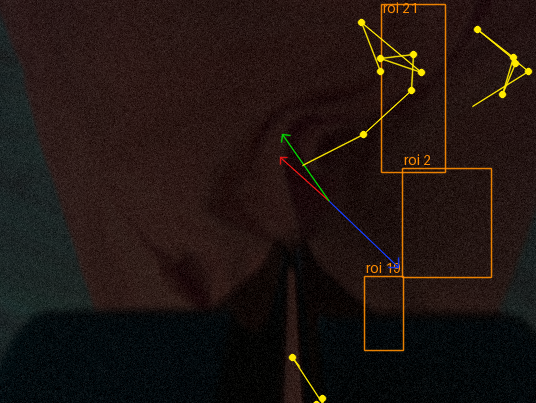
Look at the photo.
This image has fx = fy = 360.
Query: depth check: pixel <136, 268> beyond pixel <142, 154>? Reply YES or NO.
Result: YES.
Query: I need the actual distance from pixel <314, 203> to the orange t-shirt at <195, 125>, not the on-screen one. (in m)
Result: 0.058
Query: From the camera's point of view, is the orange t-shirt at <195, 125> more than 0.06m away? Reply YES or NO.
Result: YES.
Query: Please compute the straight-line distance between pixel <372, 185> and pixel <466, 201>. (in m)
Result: 0.037
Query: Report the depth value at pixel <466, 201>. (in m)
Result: 0.137
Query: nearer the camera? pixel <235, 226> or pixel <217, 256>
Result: pixel <235, 226>
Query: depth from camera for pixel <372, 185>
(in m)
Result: 0.145
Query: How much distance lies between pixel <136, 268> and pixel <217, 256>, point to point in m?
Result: 0.045
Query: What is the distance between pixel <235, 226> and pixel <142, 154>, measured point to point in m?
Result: 0.050
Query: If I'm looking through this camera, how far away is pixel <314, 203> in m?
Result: 0.151
